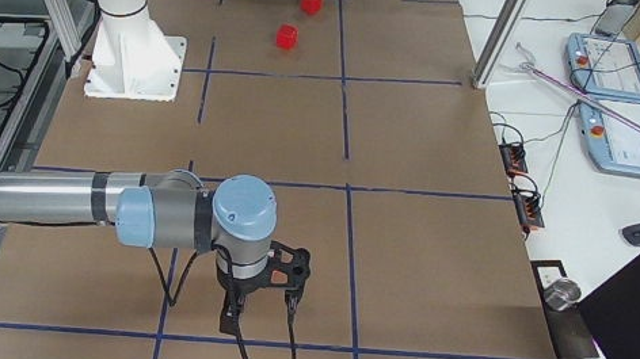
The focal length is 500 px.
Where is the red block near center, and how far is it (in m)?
(286, 35), 1.518 m
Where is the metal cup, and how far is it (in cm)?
(560, 294), 108.6 cm
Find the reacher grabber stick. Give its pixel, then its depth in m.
(529, 65), 1.645 m
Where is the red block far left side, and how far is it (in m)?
(311, 0), 1.620 m
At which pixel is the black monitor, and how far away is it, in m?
(639, 320), 0.858 m
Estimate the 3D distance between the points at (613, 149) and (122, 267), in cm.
137.1
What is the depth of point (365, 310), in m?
1.057
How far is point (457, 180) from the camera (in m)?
1.259
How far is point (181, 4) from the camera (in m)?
1.666
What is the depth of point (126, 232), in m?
0.603
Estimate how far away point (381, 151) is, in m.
1.311
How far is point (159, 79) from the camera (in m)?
1.439
